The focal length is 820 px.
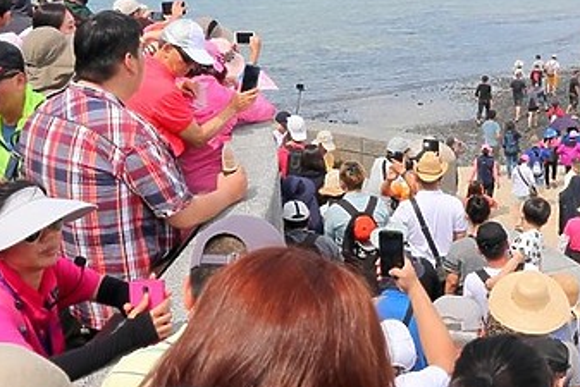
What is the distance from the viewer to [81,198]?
350 centimetres

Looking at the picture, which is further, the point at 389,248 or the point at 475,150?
the point at 475,150

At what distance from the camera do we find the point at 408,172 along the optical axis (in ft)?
24.8

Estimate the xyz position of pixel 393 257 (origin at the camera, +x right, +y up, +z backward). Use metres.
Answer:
(0.46, -0.28, -3.64)

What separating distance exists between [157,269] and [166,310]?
918 mm

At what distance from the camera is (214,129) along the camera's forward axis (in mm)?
4208

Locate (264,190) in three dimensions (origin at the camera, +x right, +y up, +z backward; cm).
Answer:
(-13, 2, -467)

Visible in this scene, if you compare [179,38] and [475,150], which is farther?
[475,150]

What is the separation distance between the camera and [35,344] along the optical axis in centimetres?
298

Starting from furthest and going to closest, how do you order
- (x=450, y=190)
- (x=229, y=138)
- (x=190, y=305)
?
(x=450, y=190), (x=229, y=138), (x=190, y=305)

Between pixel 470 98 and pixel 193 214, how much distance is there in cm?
3171

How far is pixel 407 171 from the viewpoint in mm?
7842

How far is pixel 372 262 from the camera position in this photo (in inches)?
199

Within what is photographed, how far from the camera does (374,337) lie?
173 cm

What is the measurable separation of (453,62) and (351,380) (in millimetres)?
44041

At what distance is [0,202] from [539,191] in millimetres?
17505

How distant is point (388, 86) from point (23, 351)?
37.3 metres

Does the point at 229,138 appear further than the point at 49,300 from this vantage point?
Yes

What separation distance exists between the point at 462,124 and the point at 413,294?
27.0m

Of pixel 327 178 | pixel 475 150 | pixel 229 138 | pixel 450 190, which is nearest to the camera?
pixel 229 138

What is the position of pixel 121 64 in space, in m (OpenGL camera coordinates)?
(-0.69, 0.54, -3.57)

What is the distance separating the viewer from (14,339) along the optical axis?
278 cm

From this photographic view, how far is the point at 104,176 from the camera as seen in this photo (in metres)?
3.49
